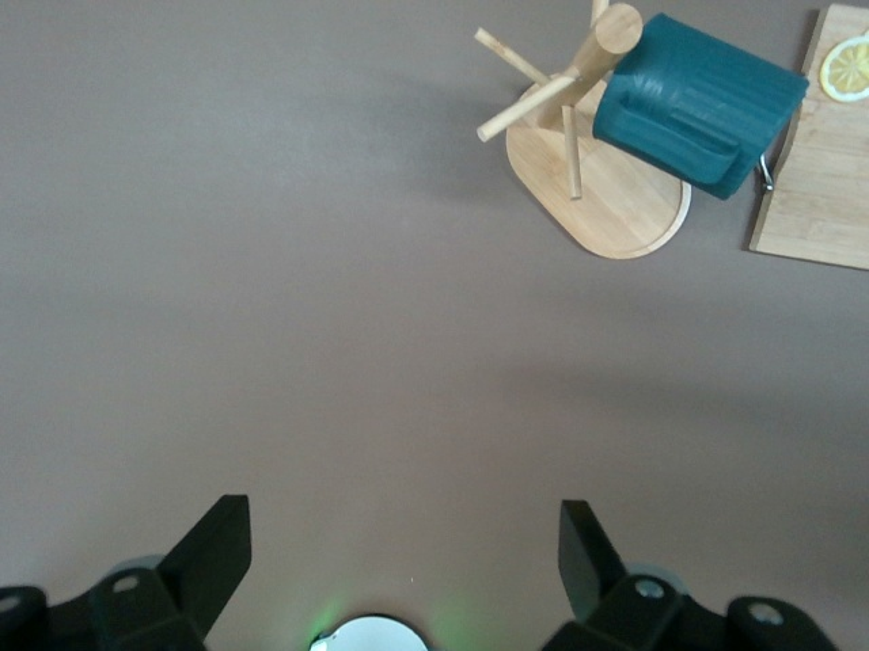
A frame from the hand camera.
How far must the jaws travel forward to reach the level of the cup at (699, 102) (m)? about 0.145 m
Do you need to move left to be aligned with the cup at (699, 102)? no
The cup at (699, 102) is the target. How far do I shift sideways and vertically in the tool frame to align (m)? 0.156 m right and 0.179 m up
